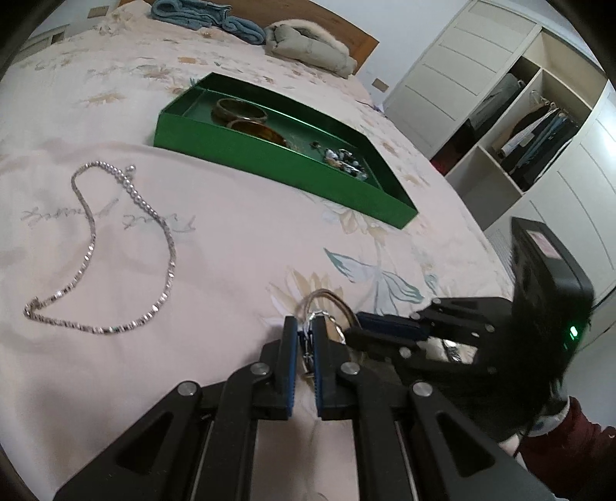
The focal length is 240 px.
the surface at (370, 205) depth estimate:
9.8 inches
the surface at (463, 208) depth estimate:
26.8 inches
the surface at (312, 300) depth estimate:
6.0 inches
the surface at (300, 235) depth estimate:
7.1 inches
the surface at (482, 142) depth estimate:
45.7 inches
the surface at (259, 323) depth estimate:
4.9 inches
